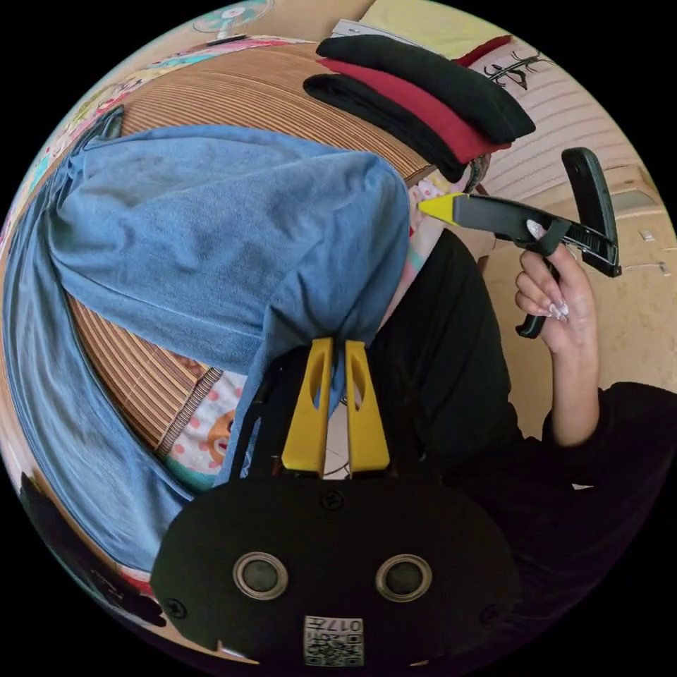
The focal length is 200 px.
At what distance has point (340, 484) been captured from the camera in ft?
0.163

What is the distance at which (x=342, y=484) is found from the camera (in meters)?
0.050
